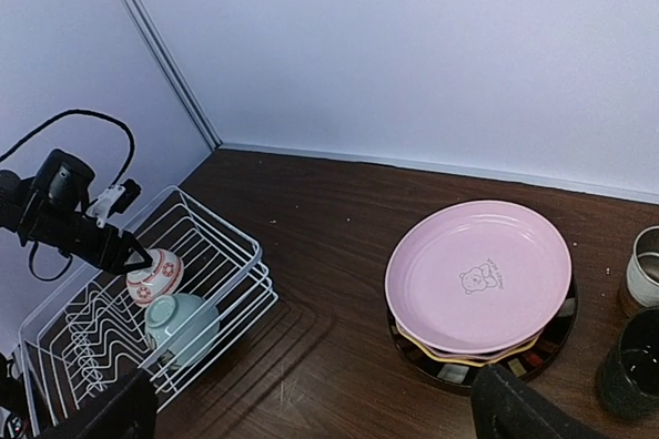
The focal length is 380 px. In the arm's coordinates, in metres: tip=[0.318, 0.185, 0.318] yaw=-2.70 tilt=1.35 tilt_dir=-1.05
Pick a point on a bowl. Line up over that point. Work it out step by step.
Bowl: at (172, 315)
Where the gripper would land: below the picture
Error right in the picture ≈ -0.273 m
Error up in the picture ≈ 0.221 m
Picture right, in the arm's axes = (cos(yaw), sin(yaw)) = (cos(-2.70), sin(-2.70)) = (-0.904, -0.427)
Picture up, in the arm's axes = (-sin(yaw), cos(yaw)) = (0.427, -0.904)
Move = error right × picture right + error up × picture up = -0.273 × (-0.904, -0.427) + 0.221 × (0.427, -0.904) = (0.341, -0.083) m
New position = tip + move = (0.318, 0.185) + (0.341, -0.083) = (0.659, 0.102) m
Length of the move = √(0.341² + (-0.083)²) = 0.351 m
Already lined up (within 0.02 m)? 0.351 ≥ 0.02, so no
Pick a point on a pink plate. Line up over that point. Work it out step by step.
Pink plate: at (477, 276)
Where the gripper would land: below the picture
Error right in the picture ≈ 0.096 m
Error up in the picture ≈ 0.200 m
Picture right, in the arm's axes = (cos(yaw), sin(yaw)) = (cos(-2.70), sin(-2.70)) = (-0.904, -0.427)
Picture up, in the arm's axes = (-sin(yaw), cos(yaw)) = (0.427, -0.904)
Move = error right × picture right + error up × picture up = 0.096 × (-0.904, -0.427) + 0.200 × (0.427, -0.904) = (-0.001, -0.222) m
New position = tip + move = (0.318, 0.185) + (-0.001, -0.222) = (0.317, -0.037) m
Length of the move = √((-0.001)² + (-0.222)²) = 0.222 m
Already lined up (within 0.02 m)? 0.222 ≥ 0.02, so no
